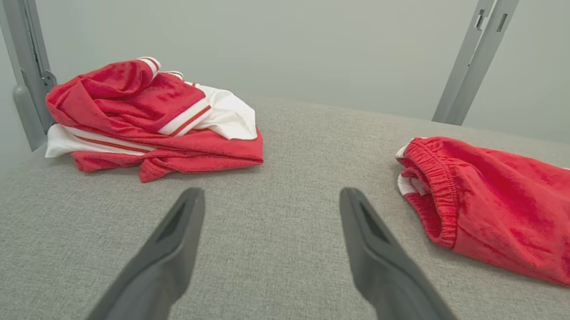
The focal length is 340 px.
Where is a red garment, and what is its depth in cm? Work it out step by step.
Pixel: (130, 102)
Opposite edges: (145, 58), (162, 175)
Size in pixels = sqrt((162 - 145)**2 + (175 - 58)**2) = 118 px
Physical size ~ 11.5 cm
Distance = focal length * physical size / size in pixels = 340 * 11.5 / 118 = 33.1 cm
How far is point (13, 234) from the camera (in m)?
0.26
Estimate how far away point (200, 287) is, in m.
0.23
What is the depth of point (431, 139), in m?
0.31
